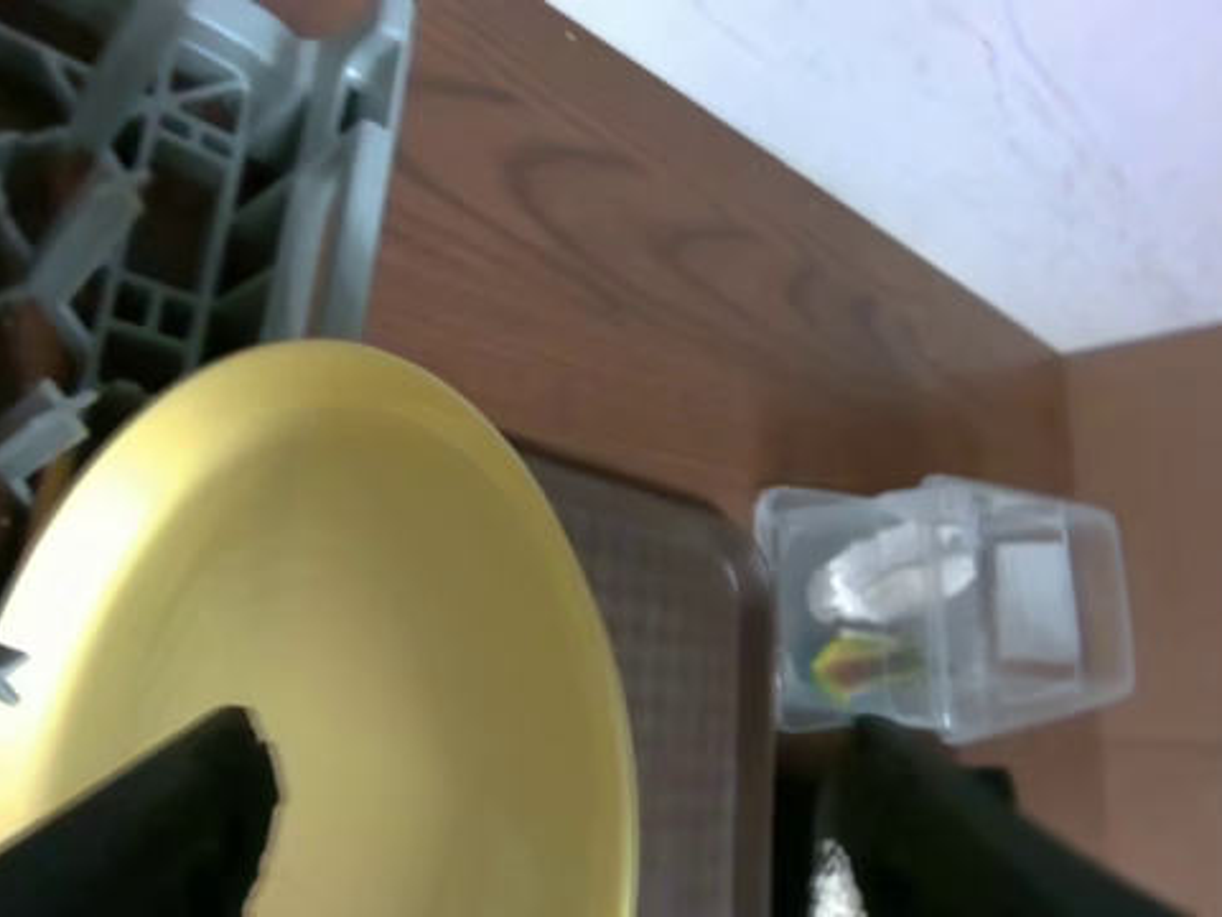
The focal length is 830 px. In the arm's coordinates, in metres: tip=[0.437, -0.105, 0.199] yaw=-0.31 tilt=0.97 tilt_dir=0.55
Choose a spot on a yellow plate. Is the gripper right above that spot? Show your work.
Yellow plate: at (304, 564)
Spot straight below the gripper: (113, 688)
Error right in the image ≈ 0.021 m
Error up in the image ≈ 0.030 m
Image right, in the arm's axes = (cos(yaw), sin(yaw)) = (cos(-0.31), sin(-0.31)) = (0.952, -0.305)
Image up, in the arm's axes = (-sin(yaw), cos(yaw)) = (0.305, 0.952)
Move = error right × image right + error up × image up = 0.021 × (0.952, -0.305) + 0.030 × (0.305, 0.952) = (0.029, 0.022) m
New position = tip + move = (0.437, -0.105) + (0.029, 0.022) = (0.466, -0.083) m
Distance to move = √(0.029² + 0.022²) = 0.036 m
Lined up (within 0.02 m)? 0.036 ≥ 0.02, so no
